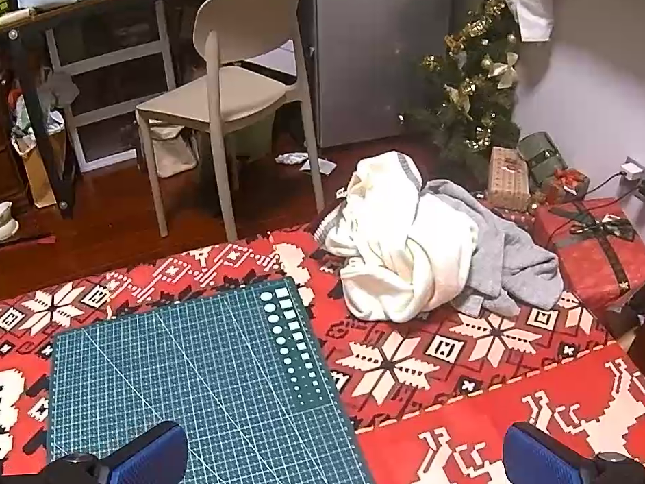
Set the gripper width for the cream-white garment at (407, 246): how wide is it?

16.1 cm

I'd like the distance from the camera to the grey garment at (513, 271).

59.3 cm

